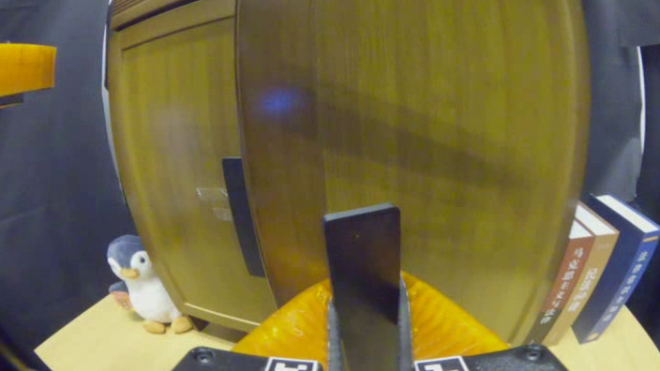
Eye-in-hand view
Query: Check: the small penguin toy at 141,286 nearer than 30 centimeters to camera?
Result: No
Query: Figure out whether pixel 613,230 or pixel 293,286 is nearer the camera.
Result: Pixel 293,286
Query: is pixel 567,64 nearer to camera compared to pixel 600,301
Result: Yes
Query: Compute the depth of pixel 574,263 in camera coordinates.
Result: 28.5 centimeters
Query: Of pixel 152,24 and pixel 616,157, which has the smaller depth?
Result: Pixel 152,24
